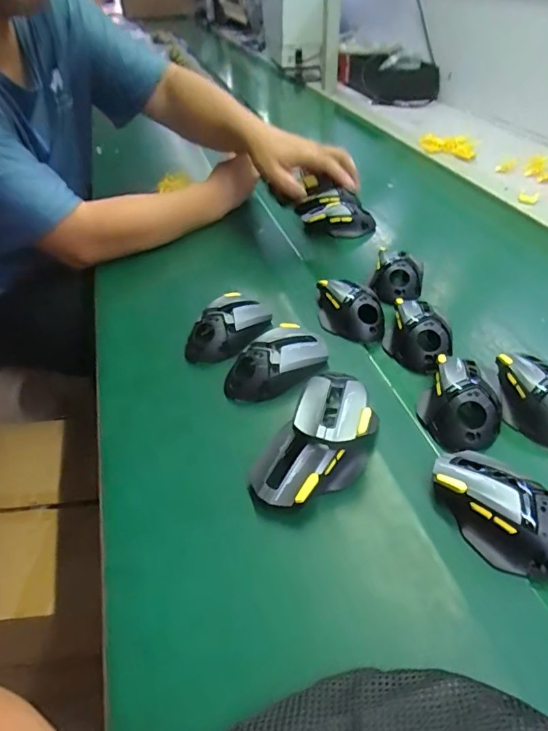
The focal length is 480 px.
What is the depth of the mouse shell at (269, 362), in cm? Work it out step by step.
Edges: (224, 393), (320, 336)
Real size ≈ 12.0 cm
Apparent size = √((320 − 224)² + (393 − 336)²) = 112 px
Depth = focal length × real size ÷ apparent size = 480 × 12.0 ÷ 112 = 51.4 cm
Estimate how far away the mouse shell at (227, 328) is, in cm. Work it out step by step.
Edges: (186, 360), (258, 300)
Real size ≈ 11.2 cm
Apparent size = √((258 − 186)² + (360 − 300)²) = 94 px
Depth = focal length × real size ÷ apparent size = 480 × 11.2 ÷ 94 = 57.2 cm
